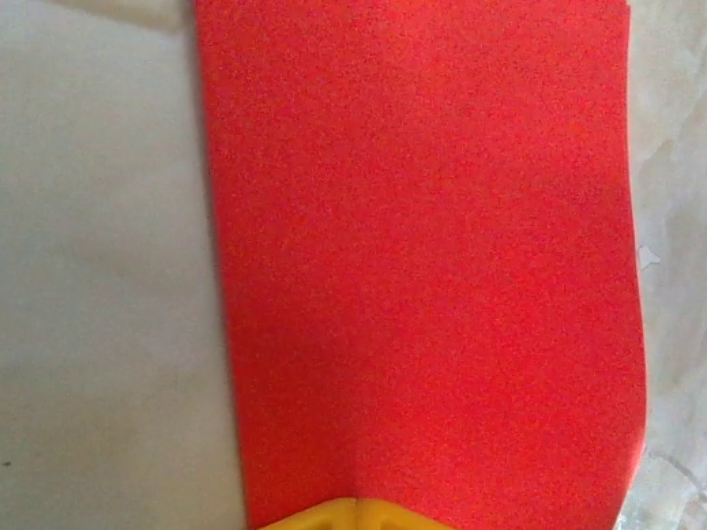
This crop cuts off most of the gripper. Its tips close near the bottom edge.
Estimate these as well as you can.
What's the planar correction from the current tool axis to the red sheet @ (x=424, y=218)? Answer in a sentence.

Shift 0.4 inches right and 2.0 inches up.

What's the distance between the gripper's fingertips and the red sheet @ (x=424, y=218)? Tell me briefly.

2.1 inches, roughly.

